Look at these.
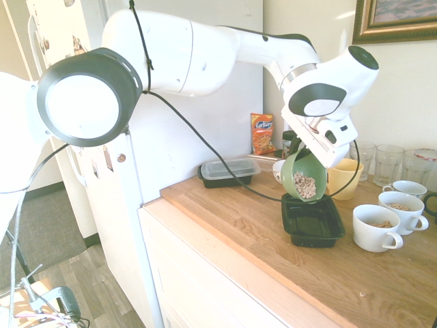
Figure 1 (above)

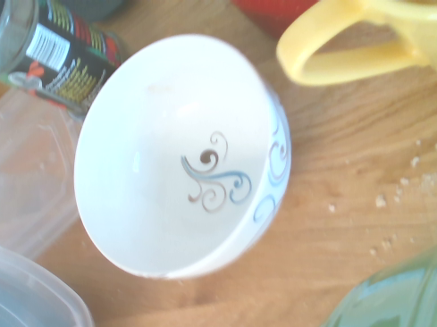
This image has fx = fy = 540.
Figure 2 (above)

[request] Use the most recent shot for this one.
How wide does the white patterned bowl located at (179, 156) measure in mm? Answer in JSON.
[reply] {"value_mm": 137}
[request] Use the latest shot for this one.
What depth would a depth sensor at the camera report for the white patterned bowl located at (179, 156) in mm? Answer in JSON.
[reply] {"value_mm": 367}
